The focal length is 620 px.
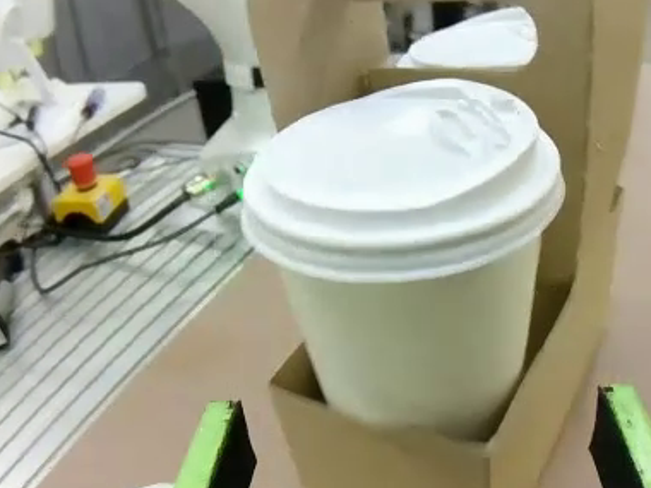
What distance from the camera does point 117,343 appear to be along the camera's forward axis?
637mm

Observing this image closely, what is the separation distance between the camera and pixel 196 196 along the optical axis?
0.746 meters

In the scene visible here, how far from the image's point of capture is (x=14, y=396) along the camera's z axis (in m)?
0.592

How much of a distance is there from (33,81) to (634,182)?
0.949 meters

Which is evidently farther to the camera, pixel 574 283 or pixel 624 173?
pixel 624 173

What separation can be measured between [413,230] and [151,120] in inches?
142.42

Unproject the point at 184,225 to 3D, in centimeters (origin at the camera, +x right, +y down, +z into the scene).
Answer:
(-18.2, -2.4, 79.0)

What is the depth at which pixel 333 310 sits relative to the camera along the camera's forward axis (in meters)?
0.162

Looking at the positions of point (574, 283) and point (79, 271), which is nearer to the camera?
point (574, 283)

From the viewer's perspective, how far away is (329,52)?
214 mm

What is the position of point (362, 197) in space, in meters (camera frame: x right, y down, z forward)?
(0.008, -0.010, 0.141)

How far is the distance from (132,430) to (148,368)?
0.163 ft

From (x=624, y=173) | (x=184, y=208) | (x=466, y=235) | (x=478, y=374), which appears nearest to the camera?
(x=466, y=235)

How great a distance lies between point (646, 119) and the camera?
0.552m

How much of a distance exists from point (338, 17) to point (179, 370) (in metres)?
0.237

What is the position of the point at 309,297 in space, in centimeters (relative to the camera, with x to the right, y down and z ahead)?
(-0.4, 1.4, 16.5)

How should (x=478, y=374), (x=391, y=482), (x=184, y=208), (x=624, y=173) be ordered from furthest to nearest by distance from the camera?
(x=184, y=208) > (x=624, y=173) > (x=391, y=482) > (x=478, y=374)

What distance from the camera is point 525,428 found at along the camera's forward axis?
0.664 ft

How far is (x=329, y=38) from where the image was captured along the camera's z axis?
0.696 feet

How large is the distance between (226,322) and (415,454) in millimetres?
227

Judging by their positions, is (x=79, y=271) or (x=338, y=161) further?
(x=79, y=271)

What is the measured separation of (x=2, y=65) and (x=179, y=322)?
0.565 meters

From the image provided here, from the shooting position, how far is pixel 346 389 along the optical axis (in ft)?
0.615
